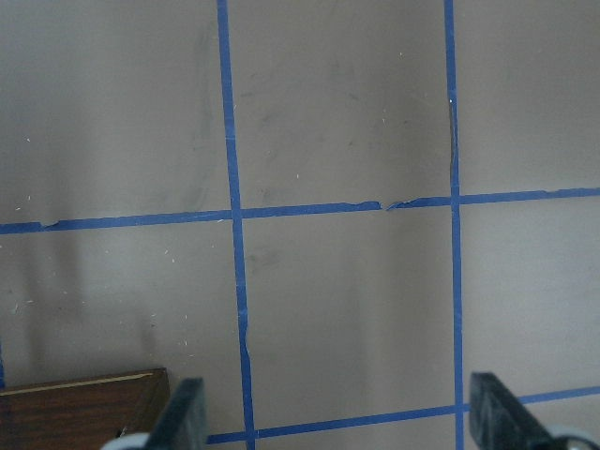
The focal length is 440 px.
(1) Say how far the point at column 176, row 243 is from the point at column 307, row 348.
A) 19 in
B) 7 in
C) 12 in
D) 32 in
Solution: B
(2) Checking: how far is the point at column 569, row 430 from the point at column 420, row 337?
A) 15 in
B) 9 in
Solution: B
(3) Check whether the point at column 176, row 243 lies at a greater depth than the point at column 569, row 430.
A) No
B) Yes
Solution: A
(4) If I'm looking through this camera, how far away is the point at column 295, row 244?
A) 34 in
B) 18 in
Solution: B
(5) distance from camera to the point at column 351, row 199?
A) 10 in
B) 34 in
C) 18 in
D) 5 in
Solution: C
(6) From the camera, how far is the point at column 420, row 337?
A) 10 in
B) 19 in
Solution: B
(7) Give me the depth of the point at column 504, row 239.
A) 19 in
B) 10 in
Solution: A
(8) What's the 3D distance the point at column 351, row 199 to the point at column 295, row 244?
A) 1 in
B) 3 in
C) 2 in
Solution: B
